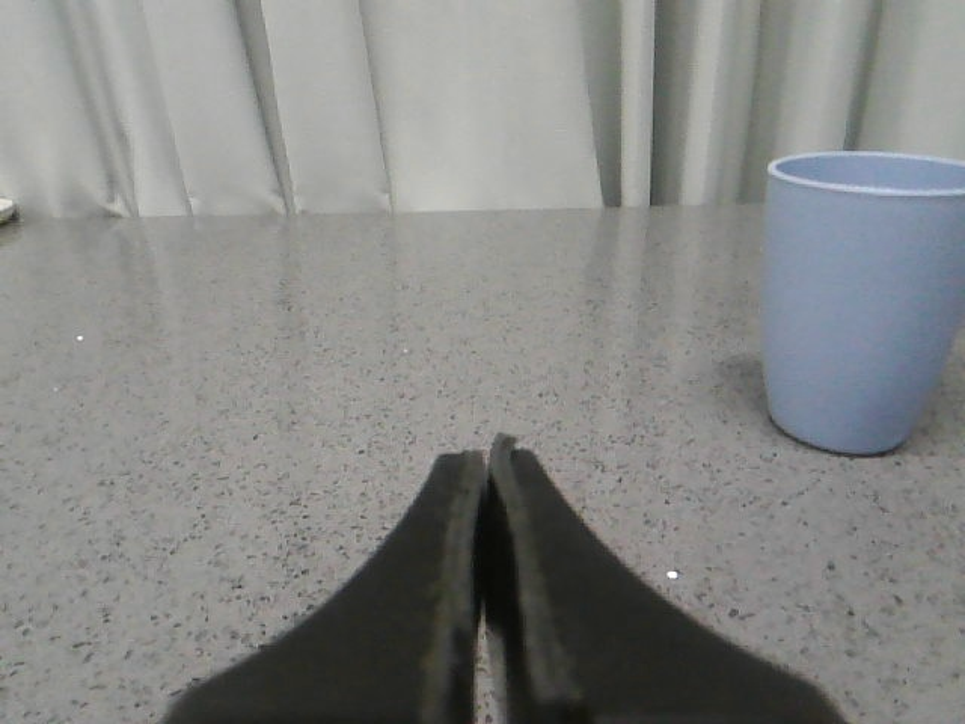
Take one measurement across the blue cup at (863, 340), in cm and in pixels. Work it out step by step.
Actual span ≈ 12.2 cm
Endpoints: (863, 153), (863, 453)
Apparent span = 453 - 153 = 300 px
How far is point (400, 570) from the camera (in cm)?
7.6
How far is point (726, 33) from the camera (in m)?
0.644
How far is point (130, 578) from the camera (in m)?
0.234
